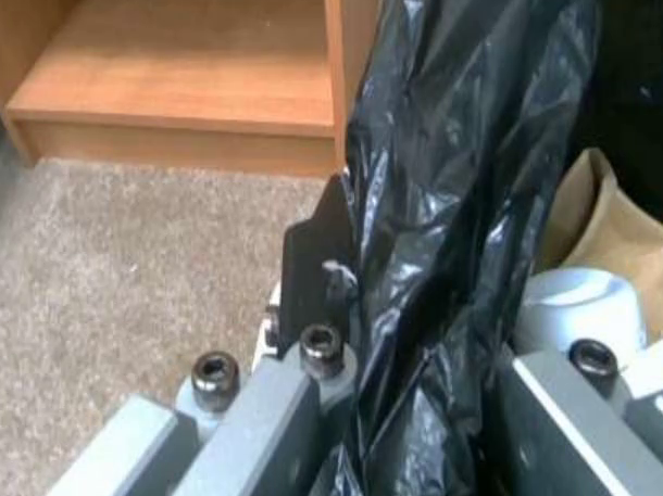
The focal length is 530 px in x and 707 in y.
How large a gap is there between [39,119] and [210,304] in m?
0.260

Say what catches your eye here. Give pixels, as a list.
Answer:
- small white bottle (577,307)
- brown paper bag (633,239)
- black bag (447,129)

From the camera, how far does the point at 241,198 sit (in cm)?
55.5

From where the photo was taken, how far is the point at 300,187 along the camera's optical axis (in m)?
0.556

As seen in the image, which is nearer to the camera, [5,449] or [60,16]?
[5,449]

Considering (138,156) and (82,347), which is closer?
(82,347)

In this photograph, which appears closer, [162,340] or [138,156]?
[162,340]

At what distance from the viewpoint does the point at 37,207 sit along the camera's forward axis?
56.7 centimetres

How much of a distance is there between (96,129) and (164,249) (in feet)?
0.465

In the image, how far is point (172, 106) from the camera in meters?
0.536

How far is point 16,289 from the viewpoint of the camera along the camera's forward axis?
51.2 cm

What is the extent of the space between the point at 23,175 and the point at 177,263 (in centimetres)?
23.6

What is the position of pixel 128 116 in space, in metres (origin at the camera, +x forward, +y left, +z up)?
(0.535, 0.213, 0.103)

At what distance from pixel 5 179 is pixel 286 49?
34.9 cm

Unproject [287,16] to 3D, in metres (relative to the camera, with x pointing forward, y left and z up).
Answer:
(0.600, 0.052, 0.201)

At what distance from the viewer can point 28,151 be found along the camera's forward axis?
0.589 meters

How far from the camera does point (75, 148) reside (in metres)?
0.589

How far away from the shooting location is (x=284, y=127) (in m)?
0.517
